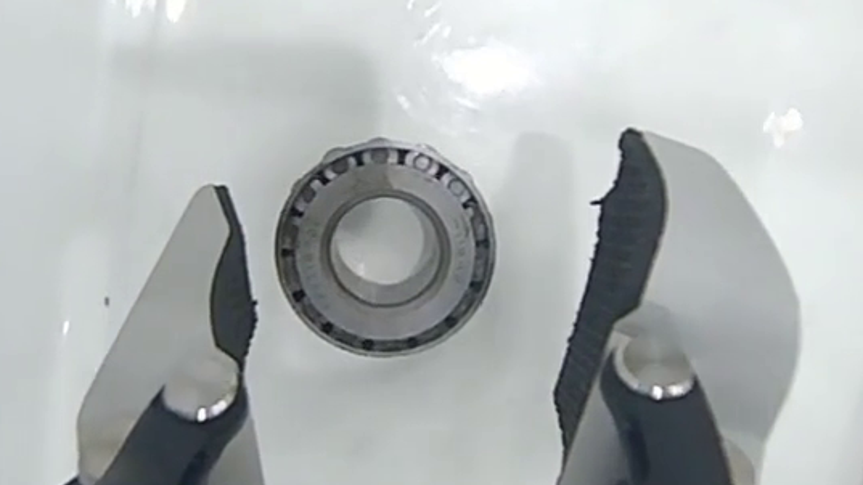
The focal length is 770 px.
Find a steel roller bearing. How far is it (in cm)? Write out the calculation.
Pixel: (386, 249)
Endpoints: (275, 248), (492, 248)
Apparent size = 492 - 275 = 217 px
Actual size: about 3.7 cm
Distance = focal length * actual size / apparent size = 770 * 3.7 / 217 = 13.1 cm
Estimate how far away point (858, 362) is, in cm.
15.1
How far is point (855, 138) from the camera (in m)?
0.145
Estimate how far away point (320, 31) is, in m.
0.143
